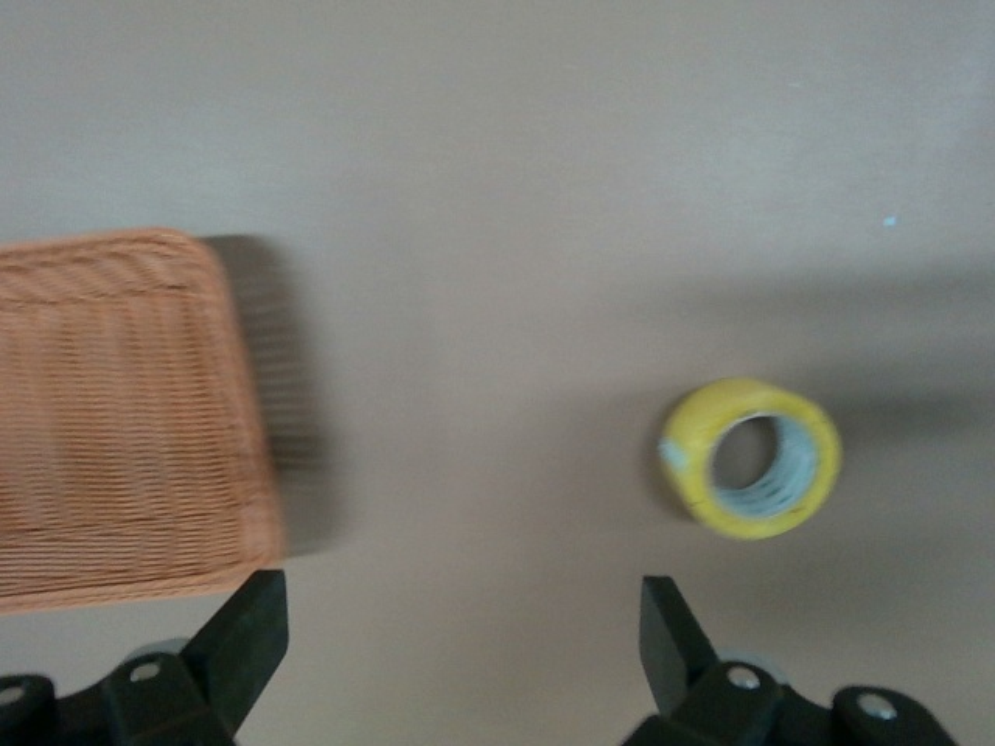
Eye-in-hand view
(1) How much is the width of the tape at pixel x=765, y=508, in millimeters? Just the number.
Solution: 120
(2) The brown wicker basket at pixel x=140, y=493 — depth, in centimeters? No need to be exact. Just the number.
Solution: 46
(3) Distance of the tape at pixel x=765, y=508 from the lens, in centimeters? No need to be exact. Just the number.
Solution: 44
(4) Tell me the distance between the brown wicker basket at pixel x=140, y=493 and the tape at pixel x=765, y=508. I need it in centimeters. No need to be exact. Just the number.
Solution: 47
